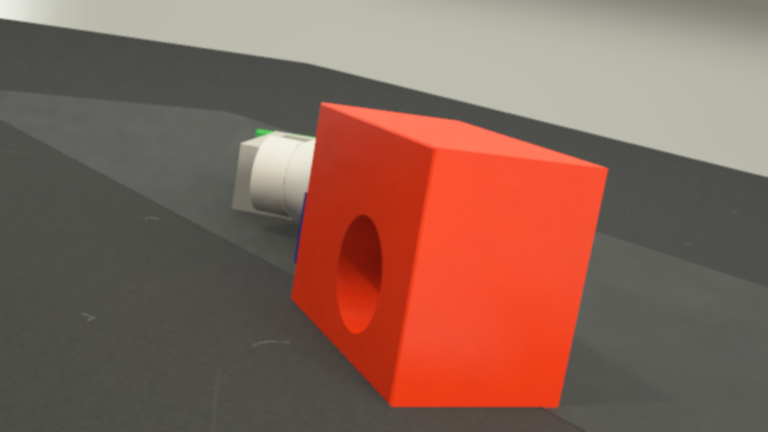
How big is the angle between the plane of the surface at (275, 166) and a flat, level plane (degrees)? 67
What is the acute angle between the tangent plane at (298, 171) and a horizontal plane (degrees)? 71
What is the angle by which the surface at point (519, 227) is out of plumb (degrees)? 0
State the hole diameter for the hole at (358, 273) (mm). 30
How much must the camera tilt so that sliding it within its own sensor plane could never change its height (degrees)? 80
